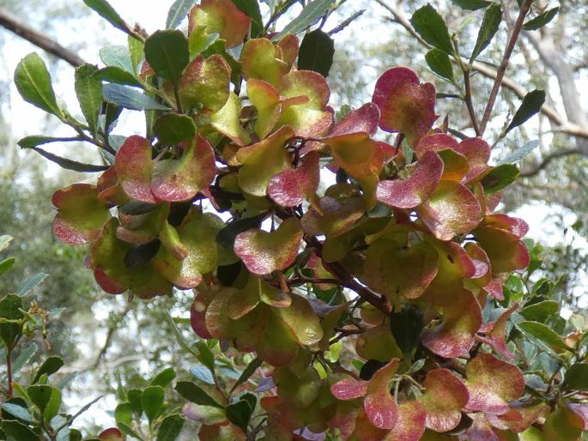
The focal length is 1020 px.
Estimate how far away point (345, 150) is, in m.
0.23
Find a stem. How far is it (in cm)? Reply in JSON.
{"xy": [467, 88], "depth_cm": 30.3}
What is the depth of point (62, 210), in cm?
24.3
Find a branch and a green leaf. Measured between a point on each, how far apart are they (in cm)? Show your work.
Branch: pixel (351, 280), depth ≈ 25.7 cm
Green leaf: pixel (69, 162), depth ≈ 26.3 cm
Gap across the image ≈ 7.9 cm
Depth gap = 26.3 - 25.7 = 0.6 cm
Distance = √(gap across the image² + depth gap²) = √(7.9² + 0.6²) = 7.9 cm
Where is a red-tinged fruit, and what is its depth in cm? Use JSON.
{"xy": [405, 104], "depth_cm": 24.5}
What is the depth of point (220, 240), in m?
0.24
